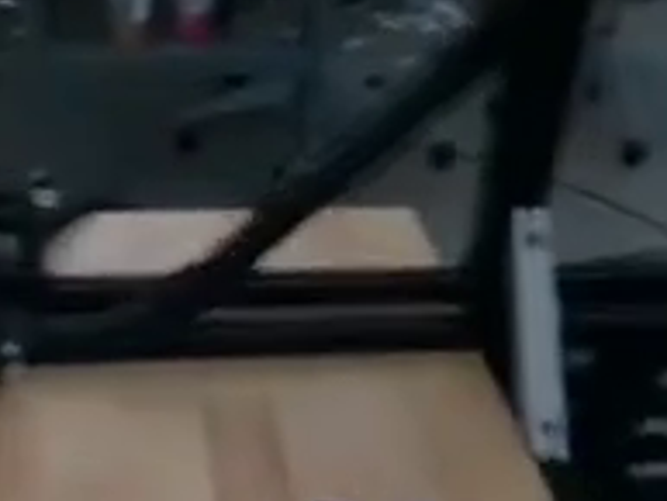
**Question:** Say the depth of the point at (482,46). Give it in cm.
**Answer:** That's 65.7 cm.

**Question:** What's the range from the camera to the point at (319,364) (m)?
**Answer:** I'd say 0.736 m.

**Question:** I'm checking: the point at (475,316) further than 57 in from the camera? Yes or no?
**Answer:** No.

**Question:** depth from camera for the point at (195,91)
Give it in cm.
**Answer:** 270.2 cm, roughly.

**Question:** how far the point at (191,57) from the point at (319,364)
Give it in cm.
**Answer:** My estimate is 191.2 cm.

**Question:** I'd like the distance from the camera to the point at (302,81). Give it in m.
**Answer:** Estimated at 2.568 m.

